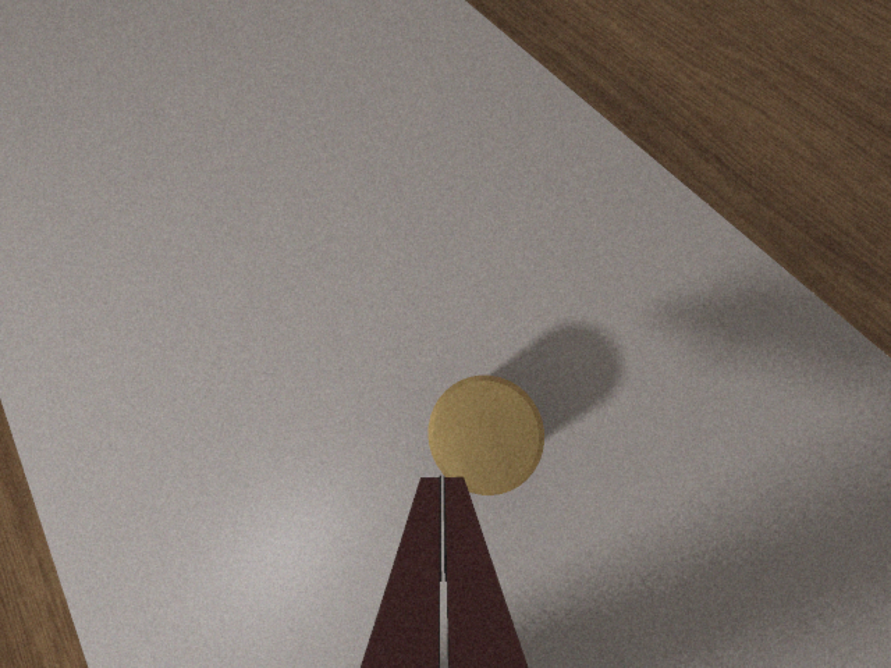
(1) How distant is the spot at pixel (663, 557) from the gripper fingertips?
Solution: 0.27 m
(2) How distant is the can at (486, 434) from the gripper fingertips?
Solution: 0.09 m
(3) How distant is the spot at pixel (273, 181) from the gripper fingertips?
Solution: 0.43 m
